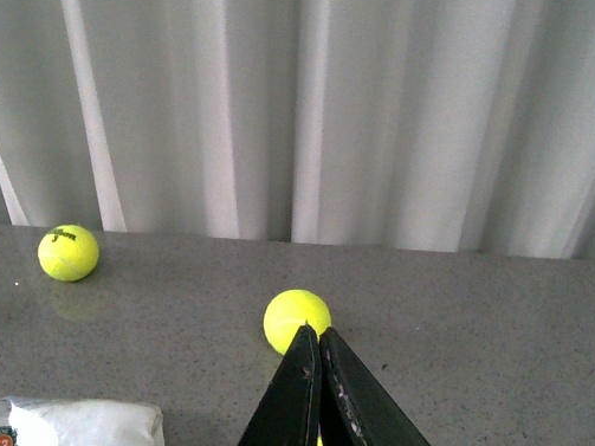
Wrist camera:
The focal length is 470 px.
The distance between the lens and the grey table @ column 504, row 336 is 20.6 inches.
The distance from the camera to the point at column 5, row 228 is 26.9 inches.
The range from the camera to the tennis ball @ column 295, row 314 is 17.7 inches.
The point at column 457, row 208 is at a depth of 25.4 inches.
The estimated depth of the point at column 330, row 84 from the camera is 21.8 inches.
